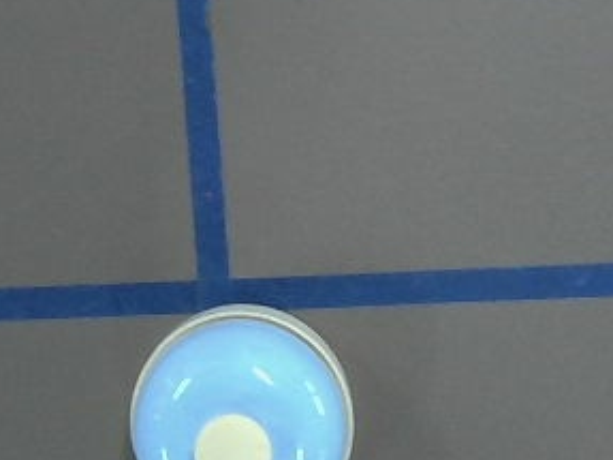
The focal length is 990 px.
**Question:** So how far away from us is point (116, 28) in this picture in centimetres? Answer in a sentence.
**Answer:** The camera is separated from point (116, 28) by 29.2 centimeters.

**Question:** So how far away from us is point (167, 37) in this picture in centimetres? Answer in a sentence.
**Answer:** The camera is separated from point (167, 37) by 29.1 centimeters.

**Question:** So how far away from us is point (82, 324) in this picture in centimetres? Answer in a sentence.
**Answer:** The camera is separated from point (82, 324) by 29.6 centimeters.

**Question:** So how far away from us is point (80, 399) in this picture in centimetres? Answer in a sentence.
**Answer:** The camera is separated from point (80, 399) by 29.8 centimeters.

